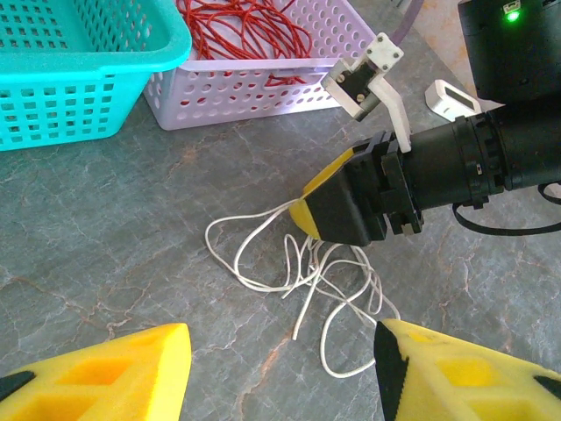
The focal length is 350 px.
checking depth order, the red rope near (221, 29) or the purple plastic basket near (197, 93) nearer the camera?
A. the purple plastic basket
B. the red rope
A.
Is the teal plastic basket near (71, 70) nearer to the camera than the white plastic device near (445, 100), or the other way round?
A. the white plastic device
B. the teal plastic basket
B.
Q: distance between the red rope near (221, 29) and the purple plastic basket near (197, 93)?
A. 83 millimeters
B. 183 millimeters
B.
